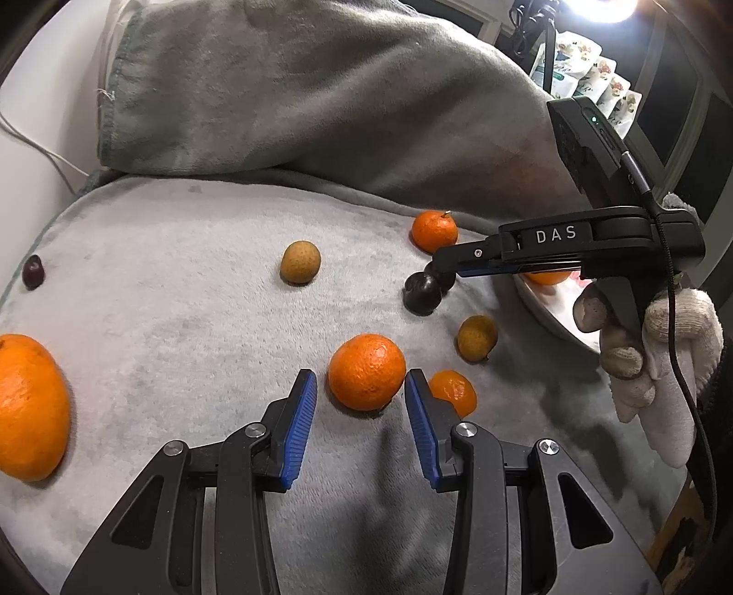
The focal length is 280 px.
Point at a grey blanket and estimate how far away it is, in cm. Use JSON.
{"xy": [183, 274], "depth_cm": 15.0}
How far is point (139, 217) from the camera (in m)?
0.167
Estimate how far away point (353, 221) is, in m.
0.235
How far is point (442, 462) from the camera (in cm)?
6.6
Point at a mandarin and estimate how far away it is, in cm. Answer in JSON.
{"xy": [367, 370], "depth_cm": 11.5}
